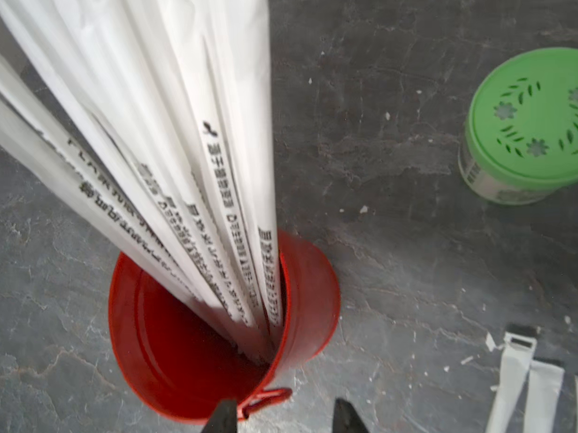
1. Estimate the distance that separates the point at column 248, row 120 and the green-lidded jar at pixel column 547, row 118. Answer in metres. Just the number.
0.163
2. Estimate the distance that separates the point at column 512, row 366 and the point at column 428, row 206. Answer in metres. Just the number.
0.102
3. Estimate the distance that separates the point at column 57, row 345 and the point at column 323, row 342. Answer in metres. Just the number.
0.275
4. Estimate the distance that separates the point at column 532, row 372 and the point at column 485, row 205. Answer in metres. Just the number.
0.096
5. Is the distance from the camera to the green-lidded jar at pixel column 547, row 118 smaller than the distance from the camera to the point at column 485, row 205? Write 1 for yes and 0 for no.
1
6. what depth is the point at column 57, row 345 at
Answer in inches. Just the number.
12.1
